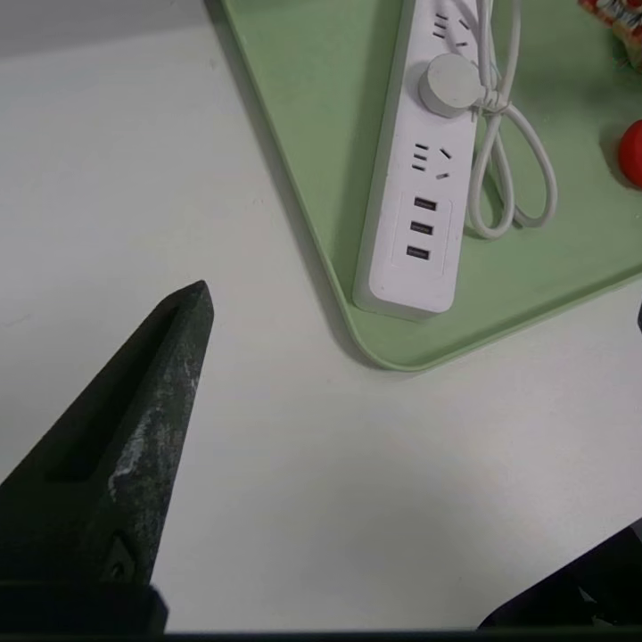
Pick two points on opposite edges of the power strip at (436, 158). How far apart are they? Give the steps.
Physical span ~ 5.2 cm
Edge pixels: (378, 149), (471, 164)
Span in pixels = sqrt((471 - 378)**2 + (164 - 149)**2) = 94 px
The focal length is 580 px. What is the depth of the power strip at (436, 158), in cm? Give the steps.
Depth = focal length * physical span / span in pixels = 580 * 5.2 / 94 = 32.1 cm
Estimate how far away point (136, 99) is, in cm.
30.3
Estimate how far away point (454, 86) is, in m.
0.307
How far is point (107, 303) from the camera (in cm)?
28.3
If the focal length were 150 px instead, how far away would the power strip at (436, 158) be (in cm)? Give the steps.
Depth = focal length * physical span / span in pixels = 150 * 5.2 / 94 = 8.3 cm
